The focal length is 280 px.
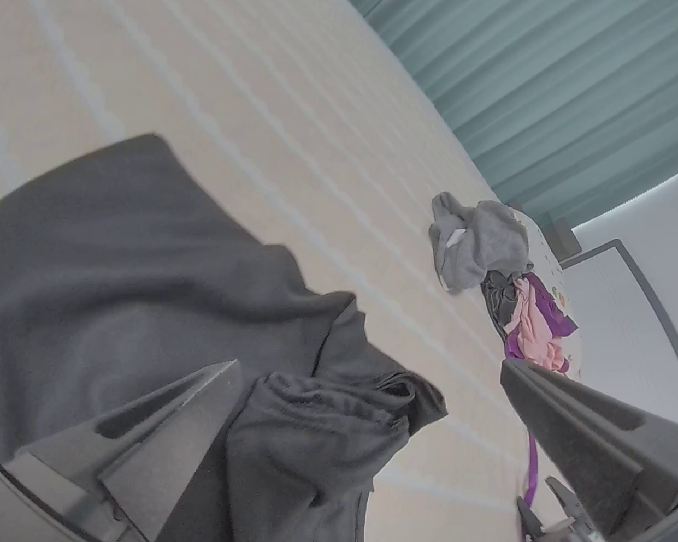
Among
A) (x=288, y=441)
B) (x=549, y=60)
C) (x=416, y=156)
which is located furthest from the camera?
(x=549, y=60)

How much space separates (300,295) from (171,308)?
3.16 inches

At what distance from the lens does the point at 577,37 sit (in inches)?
30.11

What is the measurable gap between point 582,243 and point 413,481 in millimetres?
1650

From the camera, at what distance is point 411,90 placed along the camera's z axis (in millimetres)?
843

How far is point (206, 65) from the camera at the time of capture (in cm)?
23.1

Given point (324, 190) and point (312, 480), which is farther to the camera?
point (324, 190)

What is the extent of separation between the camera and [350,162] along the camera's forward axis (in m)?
0.35

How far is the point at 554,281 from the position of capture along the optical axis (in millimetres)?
786

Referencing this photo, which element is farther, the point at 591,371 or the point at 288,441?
the point at 591,371

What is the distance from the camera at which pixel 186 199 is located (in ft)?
0.56

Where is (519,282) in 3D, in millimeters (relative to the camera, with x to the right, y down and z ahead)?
(379, 34, 533)

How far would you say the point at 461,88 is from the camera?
3.891ft

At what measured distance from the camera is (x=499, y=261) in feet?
1.39

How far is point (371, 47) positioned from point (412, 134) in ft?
1.35

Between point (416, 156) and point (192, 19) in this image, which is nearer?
point (192, 19)

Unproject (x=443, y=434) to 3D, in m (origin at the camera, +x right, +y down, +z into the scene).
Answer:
(0.110, 0.185, 0.283)

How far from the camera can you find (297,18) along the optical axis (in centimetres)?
42.2

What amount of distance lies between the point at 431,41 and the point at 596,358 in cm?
162.2

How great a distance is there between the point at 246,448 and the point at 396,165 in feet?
1.45

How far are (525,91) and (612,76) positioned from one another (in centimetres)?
48.3

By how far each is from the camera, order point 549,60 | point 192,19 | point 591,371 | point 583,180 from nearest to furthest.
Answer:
point 192,19 → point 591,371 → point 549,60 → point 583,180

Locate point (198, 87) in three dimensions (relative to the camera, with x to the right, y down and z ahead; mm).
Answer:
(-136, -164, 217)
